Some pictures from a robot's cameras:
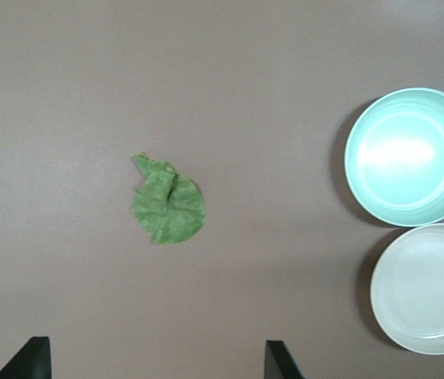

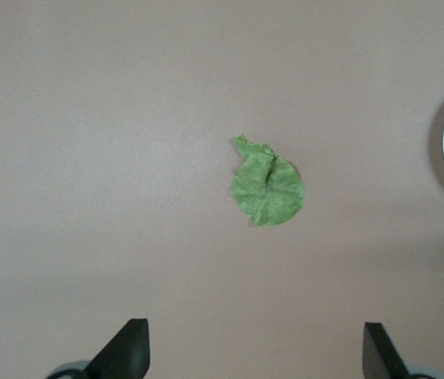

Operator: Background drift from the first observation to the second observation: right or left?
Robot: right
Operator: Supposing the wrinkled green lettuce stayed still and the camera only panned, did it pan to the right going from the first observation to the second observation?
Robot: no
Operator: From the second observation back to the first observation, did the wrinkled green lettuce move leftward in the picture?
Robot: yes
